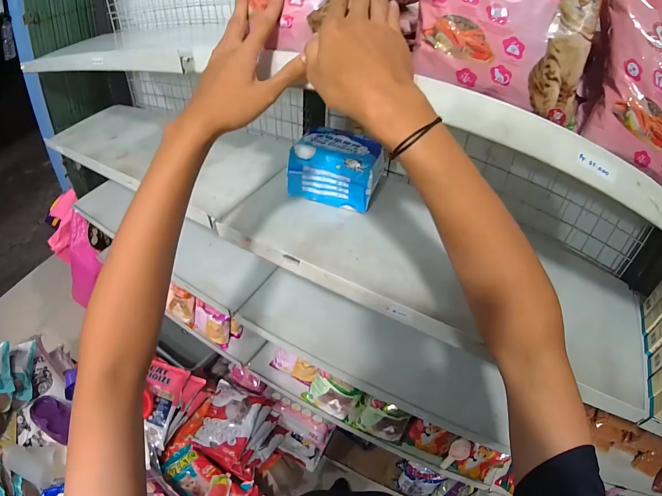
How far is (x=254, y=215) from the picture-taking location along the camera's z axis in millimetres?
619

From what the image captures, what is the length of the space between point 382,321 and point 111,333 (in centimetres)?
63.1

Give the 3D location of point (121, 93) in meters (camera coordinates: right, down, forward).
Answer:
(-0.791, -0.614, 1.064)

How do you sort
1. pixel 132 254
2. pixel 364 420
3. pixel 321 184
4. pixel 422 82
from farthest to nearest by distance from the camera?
1. pixel 364 420
2. pixel 321 184
3. pixel 422 82
4. pixel 132 254

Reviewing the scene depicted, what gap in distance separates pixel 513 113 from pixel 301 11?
0.780ft

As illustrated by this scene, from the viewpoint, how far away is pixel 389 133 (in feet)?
0.789

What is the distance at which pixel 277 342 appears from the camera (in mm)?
790

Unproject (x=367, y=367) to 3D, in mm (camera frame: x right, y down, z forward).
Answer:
(89, 265, 740)

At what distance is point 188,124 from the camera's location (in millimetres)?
281

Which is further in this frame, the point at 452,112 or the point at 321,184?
the point at 321,184

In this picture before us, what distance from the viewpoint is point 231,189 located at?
26.19 inches

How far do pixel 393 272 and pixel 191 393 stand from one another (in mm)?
925

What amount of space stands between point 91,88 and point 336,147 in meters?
1.074

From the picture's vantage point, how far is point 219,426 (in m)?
1.072

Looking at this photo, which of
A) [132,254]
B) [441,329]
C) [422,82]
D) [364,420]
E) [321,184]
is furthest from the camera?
[364,420]

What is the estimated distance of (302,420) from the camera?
3.961 feet

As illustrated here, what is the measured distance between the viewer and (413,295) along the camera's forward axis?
19.90 inches

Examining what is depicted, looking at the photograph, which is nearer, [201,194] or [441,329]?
[441,329]

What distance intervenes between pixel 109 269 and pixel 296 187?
425 mm

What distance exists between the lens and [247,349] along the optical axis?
3.499 feet

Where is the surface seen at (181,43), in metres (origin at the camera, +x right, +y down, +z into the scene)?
(-0.417, -0.616, 0.826)

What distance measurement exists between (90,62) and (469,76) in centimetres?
64.7
